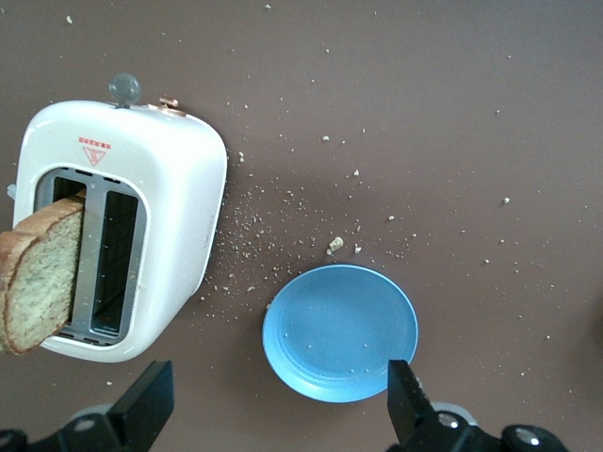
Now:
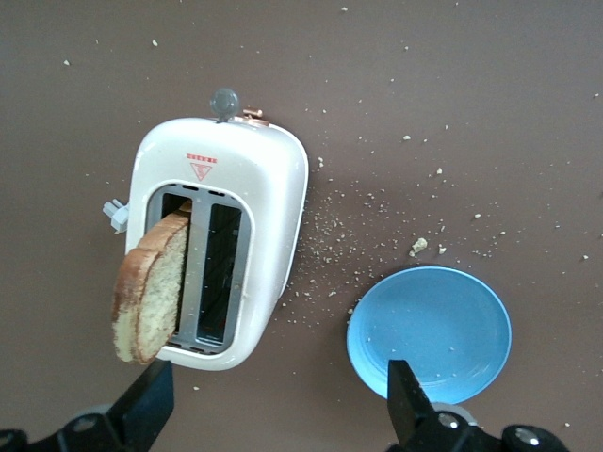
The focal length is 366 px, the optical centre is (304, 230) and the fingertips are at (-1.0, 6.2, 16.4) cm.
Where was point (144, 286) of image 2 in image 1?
[15, 271]
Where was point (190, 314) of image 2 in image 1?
[84, 304]
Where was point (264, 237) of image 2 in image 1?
[160, 227]
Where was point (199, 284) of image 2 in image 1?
[93, 273]
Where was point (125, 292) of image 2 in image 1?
out of view
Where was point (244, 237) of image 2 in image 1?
[140, 226]
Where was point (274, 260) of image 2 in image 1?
[174, 251]
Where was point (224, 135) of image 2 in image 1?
[119, 120]
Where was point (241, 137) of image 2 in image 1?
[138, 124]
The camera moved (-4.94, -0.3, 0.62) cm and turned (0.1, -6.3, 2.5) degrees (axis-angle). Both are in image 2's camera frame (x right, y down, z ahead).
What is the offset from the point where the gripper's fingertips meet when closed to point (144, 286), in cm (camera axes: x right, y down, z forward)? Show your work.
Same point in image 1: (15, 271)
Lens distortion: small
Without the rotation = (15, 271) rotated by (-0.1, 6.3, -2.5) degrees = (77, 279)
Disparity in x = 77 - 144 = -67 px
Pixels from centre = 77 - 304 = -227 px
Depth = (focal length * move right - pixels from centre * move ahead) / disparity = (366 * (-4.94) - (-227) * 0.62) / (-67) = (-1808.04 - (-140.74)) / (-67) = -1667.3 / (-67) = 24.9 cm
Right of the camera = (x - centre x) * depth / focal length = (144 - 304) * 24.9 / 366 = -10.9 cm
Down from the camera = (y - centre y) * depth / focal length = (286 - 230) * 24.9 / 366 = 3.8 cm
Offset = (right, down, depth) - fingertips = (-10.9, 3.8, 24.9) - (-1.0, 6.2, 16.4) = (-9.9, -2.4, 8.5) cm
Between the fingers? no
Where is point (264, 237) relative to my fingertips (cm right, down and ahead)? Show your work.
Same point in image 1: (160, 227)
Lens distortion: small
Without the rotation = (160, 227) rotated by (-0.1, 6.3, -2.5) degrees = (205, 233)
Disparity in x = 205 - 264 = -59 px
Pixels from centre = 205 - 304 = -99 px
Depth = (focal length * move right - pixels from centre * move ahead) / disparity = (366 * (-4.94) - (-99) * 0.62) / (-59) = (-1808.04 - (-61.38)) / (-59) = -1746.66 / (-59) = 29.6 cm
Right of the camera = (x - centre x) * depth / focal length = (264 - 304) * 29.6 / 366 = -3.2 cm
Down from the camera = (y - centre y) * depth / focal length = (237 - 230) * 29.6 / 366 = 0.6 cm
Offset = (right, down, depth) - fingertips = (-3.2, 0.6, 29.6) - (-1.0, 6.2, 16.4) = (-2.2, -5.6, 13.2) cm
Between the fingers? no
